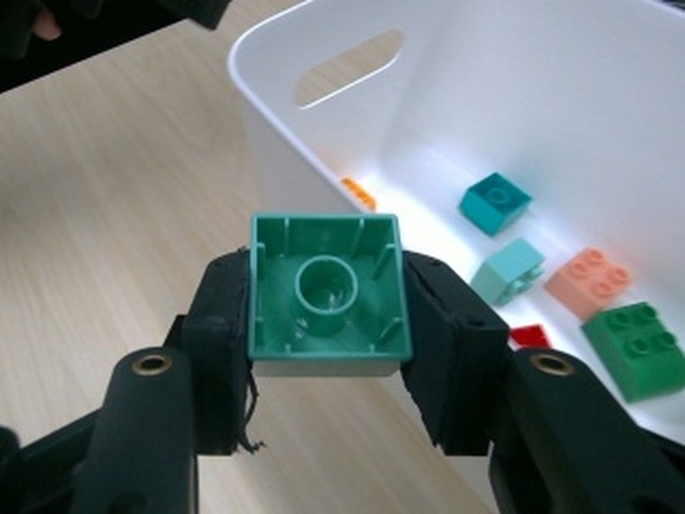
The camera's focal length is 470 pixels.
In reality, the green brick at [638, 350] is 3.8 cm wide.
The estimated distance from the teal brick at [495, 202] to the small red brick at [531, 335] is 9.3 cm.
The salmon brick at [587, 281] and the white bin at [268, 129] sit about 21.4 cm from each other.
